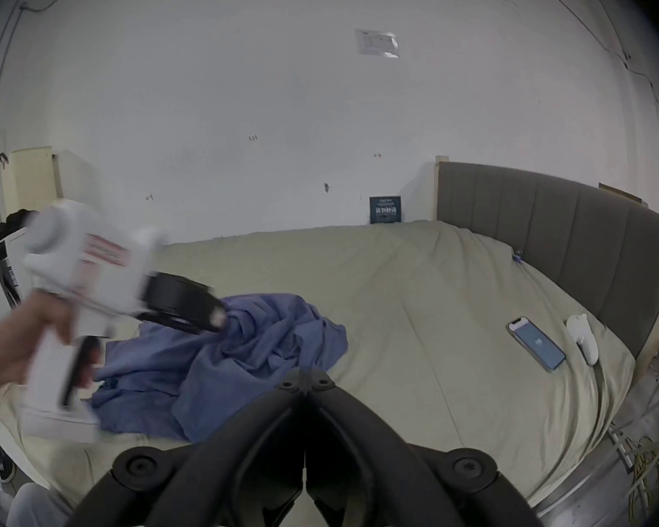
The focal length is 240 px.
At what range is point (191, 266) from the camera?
741 millimetres

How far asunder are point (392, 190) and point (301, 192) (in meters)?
0.475

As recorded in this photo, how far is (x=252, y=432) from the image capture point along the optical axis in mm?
58

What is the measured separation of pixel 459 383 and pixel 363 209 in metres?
1.026

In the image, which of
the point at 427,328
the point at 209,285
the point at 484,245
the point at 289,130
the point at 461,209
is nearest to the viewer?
the point at 427,328

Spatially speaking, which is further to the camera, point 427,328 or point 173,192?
point 173,192

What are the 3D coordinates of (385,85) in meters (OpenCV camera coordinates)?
(0.305, -0.896, 0.973)

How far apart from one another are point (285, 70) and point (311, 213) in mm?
752

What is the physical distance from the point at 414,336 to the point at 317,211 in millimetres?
906

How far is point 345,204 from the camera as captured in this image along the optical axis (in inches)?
47.18

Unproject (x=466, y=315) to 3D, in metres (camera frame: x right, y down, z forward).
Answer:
(0.291, 0.107, 0.445)

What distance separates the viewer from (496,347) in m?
0.356

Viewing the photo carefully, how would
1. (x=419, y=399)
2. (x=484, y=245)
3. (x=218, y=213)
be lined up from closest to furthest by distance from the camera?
1. (x=419, y=399)
2. (x=484, y=245)
3. (x=218, y=213)

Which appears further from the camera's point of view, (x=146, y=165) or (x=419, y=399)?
(x=146, y=165)

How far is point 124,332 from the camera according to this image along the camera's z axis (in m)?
0.395

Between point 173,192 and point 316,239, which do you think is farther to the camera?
point 173,192

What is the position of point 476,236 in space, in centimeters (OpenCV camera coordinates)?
(56.3, -10.6, 80.4)

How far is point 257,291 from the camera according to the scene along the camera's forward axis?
1.875ft

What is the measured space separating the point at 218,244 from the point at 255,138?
541mm

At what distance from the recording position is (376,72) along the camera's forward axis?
940mm

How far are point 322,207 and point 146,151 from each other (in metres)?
1.025

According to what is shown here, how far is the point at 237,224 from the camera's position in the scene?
3.810 feet

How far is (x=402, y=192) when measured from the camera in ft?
3.957
